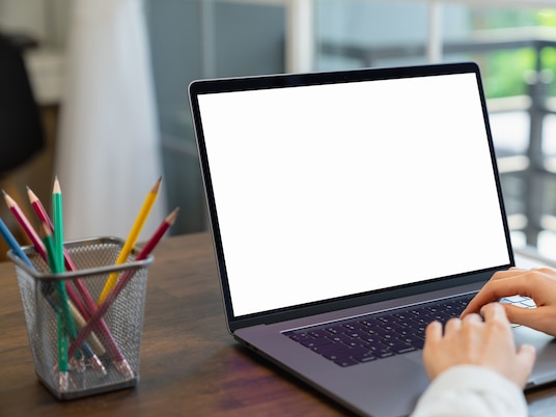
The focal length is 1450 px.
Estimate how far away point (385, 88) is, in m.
1.333
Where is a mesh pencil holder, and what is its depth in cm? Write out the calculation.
Position in the image: (80, 321)
Opposite edges: (82, 240), (86, 395)
Span in the image = √((86 − 82)² + (395 − 240)²) = 155 px
True span ≈ 12.0 cm
Depth = focal length × true span ÷ span in the image = 1450 × 12.0 ÷ 155 = 112.3 cm
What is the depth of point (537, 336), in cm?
120.4
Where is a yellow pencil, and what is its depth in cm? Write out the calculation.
Position in the image: (132, 239)
Opposite edges: (99, 304), (161, 176)
Span in the image = √((161 − 99)² + (304 − 176)²) = 142 px
True span ≈ 11.2 cm
Depth = focal length × true span ÷ span in the image = 1450 × 11.2 ÷ 142 = 114.4 cm
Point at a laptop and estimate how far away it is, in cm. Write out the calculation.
Position in the image: (357, 222)
Opposite edges: (267, 76), (528, 387)
Span in the image = √((528 − 267)² + (387 − 76)²) = 406 px
True span ≈ 36.0 cm
Depth = focal length × true span ÷ span in the image = 1450 × 36.0 ÷ 406 = 128.6 cm
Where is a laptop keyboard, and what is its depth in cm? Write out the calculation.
Position in the image: (384, 331)
Opposite edges: (282, 333), (531, 300)
Span in the image = √((531 − 282)² + (333 − 300)²) = 251 px
True span ≈ 20.9 cm
Depth = focal length × true span ÷ span in the image = 1450 × 20.9 ÷ 251 = 120.7 cm
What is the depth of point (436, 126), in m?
1.364
